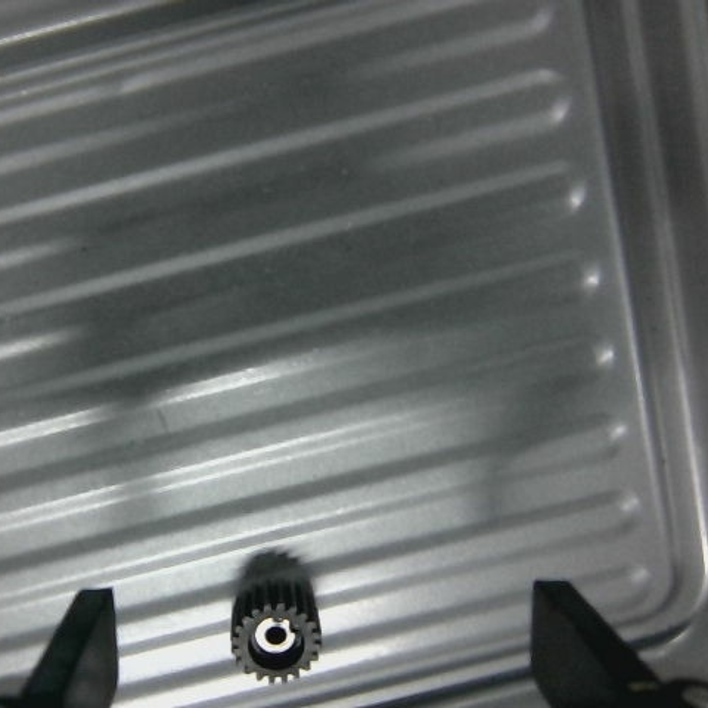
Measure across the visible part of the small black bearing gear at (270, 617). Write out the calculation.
Actual size ≈ 2.0 cm
Endpoints: (233, 617), (317, 617)
Size in the image = 317 − 233 = 84 px
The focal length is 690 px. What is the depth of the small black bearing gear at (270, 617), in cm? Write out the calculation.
Distance from the camera = focal length × actual size / size in the image = 690 × 2.0 / 84 = 16.4 cm
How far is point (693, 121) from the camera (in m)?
0.147
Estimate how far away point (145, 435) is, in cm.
16.5
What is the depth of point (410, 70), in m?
0.153
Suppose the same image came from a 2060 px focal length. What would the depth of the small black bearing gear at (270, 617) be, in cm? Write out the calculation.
Distance from the camera = focal length × actual size / size in the image = 2060 × 2.0 / 84 = 49.0 cm
